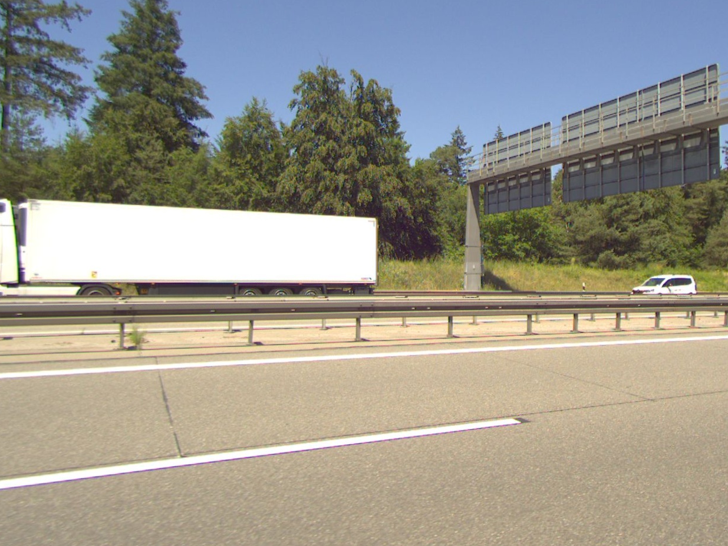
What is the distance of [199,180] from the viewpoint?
49.9 m

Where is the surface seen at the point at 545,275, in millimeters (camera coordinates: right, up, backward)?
(13247, -164, -41243)

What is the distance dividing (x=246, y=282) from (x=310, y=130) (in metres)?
27.3

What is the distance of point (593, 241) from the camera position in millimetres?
57370

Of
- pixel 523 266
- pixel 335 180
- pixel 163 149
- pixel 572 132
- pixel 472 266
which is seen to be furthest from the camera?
pixel 163 149

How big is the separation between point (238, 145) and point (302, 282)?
3217 centimetres

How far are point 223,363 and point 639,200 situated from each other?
2498 inches

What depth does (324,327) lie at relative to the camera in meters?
12.7

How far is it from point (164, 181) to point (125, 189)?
3012 mm

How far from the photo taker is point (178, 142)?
61155 mm

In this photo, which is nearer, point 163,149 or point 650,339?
point 650,339

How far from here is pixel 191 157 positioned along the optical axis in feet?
170

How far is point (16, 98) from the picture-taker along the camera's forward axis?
50.8 meters

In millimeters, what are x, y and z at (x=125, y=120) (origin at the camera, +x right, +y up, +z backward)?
(-21246, 13144, -54063)

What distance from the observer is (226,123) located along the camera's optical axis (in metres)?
52.7

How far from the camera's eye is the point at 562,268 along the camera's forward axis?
4286 cm

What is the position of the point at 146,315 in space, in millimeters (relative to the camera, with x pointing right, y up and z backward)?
(-3386, -628, -9526)

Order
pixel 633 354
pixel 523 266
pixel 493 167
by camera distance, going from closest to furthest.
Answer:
pixel 633 354, pixel 493 167, pixel 523 266

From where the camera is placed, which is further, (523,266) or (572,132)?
(523,266)

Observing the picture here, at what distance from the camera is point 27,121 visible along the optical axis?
165 ft

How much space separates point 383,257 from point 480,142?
1487 centimetres

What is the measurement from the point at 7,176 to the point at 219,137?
1835cm
